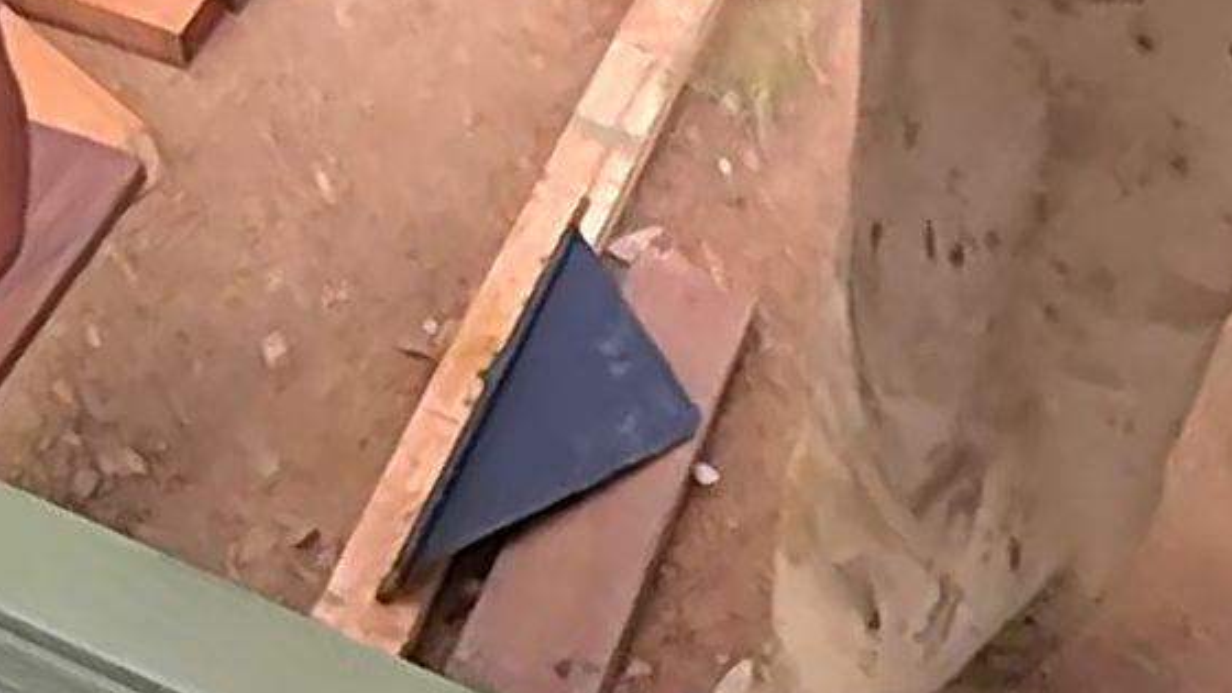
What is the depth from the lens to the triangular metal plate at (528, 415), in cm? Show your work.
Edge pixels: (582, 231), (383, 597)
Actual size parallel to the image plane ≈ 26.7 cm
Size in pixels = √((582 - 383)² + (597 - 231)²) = 417 px
Focal length ≈ 1740 px
Distance = focal length · actual size / size in pixels = 1740 · 26.7 / 417 = 111.4 cm
